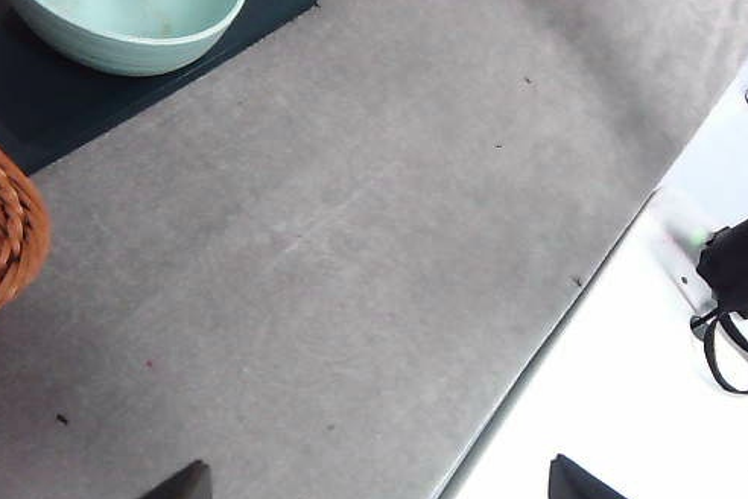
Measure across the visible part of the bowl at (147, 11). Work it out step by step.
Actual span ≈ 10.0 cm
Endpoints: (17, 11), (239, 11)
Span in the image = 239 − 17 = 222 px
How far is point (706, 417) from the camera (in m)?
0.465
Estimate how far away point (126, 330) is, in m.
0.320
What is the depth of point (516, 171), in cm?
47.3
